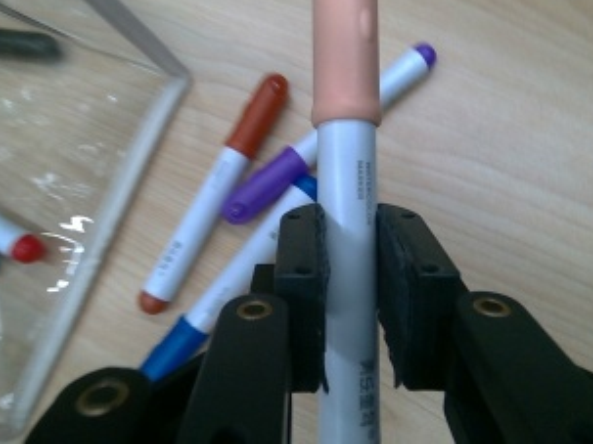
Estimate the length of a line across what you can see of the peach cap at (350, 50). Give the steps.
Actual size ≈ 1.7 cm
Edges: (314, 50), (378, 50)
Size in pixels = 378 - 314 = 64 px
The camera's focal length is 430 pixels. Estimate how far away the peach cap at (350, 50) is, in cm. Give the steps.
Distance = focal length * actual size / size in pixels = 430 * 1.7 / 64 = 11.4 cm
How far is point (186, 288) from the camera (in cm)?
21.5
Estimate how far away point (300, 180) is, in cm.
20.8
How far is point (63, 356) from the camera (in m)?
0.213
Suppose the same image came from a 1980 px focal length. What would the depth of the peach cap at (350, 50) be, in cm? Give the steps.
Distance = focal length * actual size / size in pixels = 1980 * 1.7 / 64 = 52.6 cm
